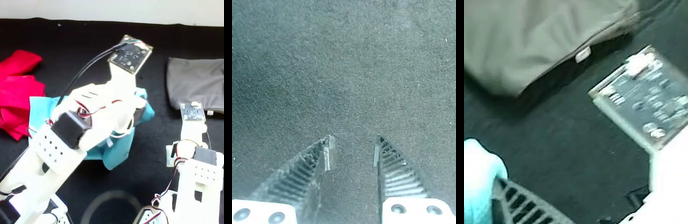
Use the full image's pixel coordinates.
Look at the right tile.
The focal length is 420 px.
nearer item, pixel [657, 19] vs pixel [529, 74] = pixel [529, 74]
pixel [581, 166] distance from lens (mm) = 364
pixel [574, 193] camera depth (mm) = 349
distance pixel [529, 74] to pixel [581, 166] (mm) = 99
